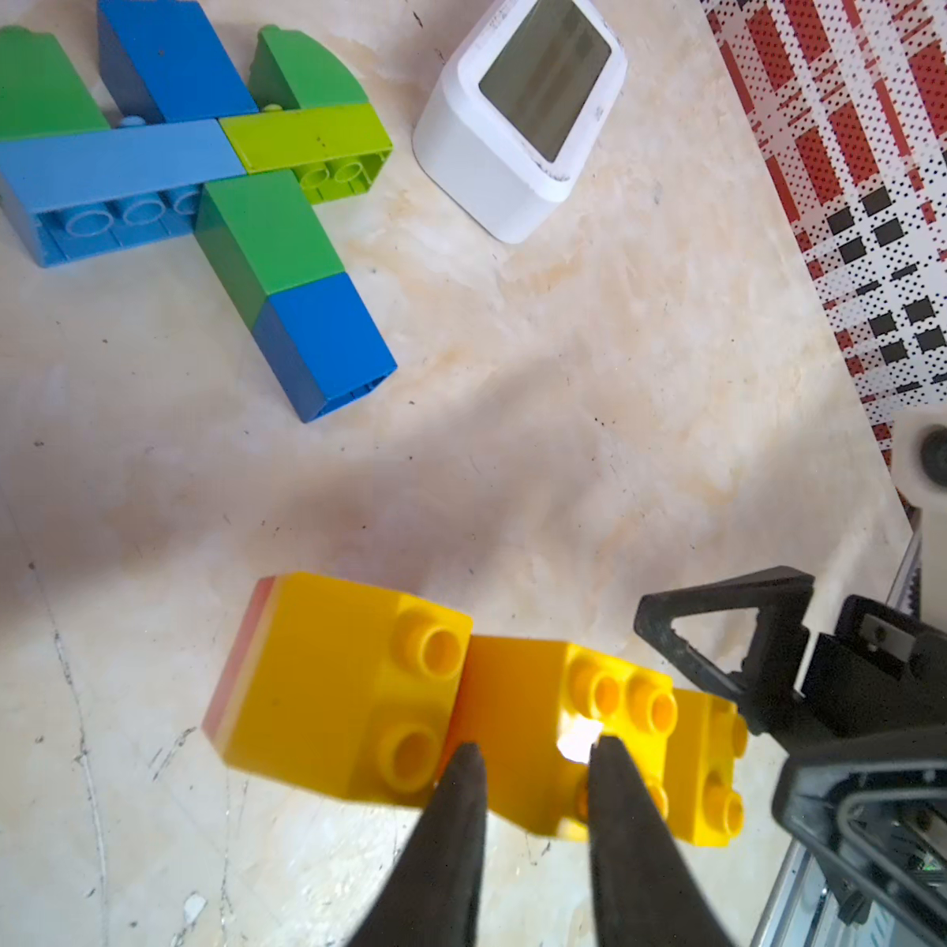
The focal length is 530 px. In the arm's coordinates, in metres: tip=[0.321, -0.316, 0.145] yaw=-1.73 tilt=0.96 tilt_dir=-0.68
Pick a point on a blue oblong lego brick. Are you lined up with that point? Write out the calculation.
Blue oblong lego brick: pixel (59, 172)
Spot straight below the gripper: (533, 769)
Error right in the picture ≈ -0.104 m
Error up in the picture ≈ 0.142 m
Picture right, in the arm's axes = (cos(yaw), sin(yaw)) = (cos(-1.73), sin(-1.73)) = (-0.159, -0.987)
Picture up, in the arm's axes = (-sin(yaw), cos(yaw)) = (0.987, -0.159)
Move = error right · picture right + error up · picture up = -0.104 · (-0.159, -0.987) + 0.142 · (0.987, -0.159) = (0.157, 0.080) m
New position = tip + move = (0.321, -0.316) + (0.157, 0.080) = (0.478, -0.236) m
Distance to move = √(0.157² + 0.080²) = 0.176 m
Lined up (within 0.02 m)? 0.176 ≥ 0.02, so no
